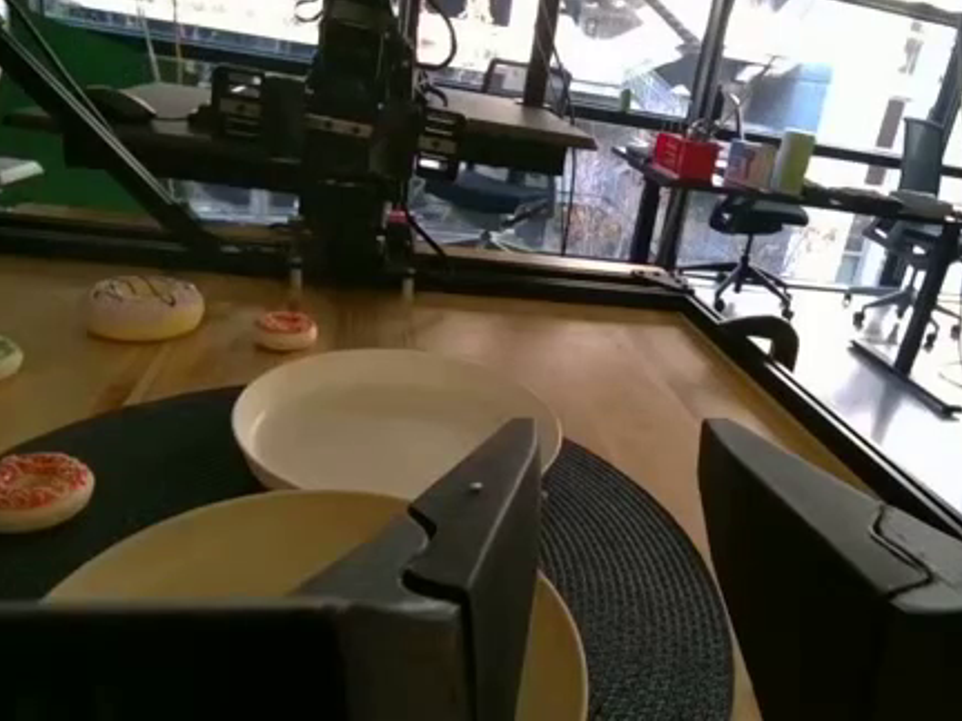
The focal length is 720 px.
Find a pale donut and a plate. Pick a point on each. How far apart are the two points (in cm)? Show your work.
Pale donut: pixel (141, 308), depth ≈ 54.7 cm
Plate: pixel (359, 421), depth ≈ 47.0 cm
Difference across the image ≈ 20.4 cm
Depth difference = 54.7 − 47.0 = 7.7 cm
Distance = √(difference across the image² + depth difference²) = √(20.4² + 7.7²) = 21.8 cm
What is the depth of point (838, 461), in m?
0.55
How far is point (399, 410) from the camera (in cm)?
49.3
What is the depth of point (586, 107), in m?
3.65
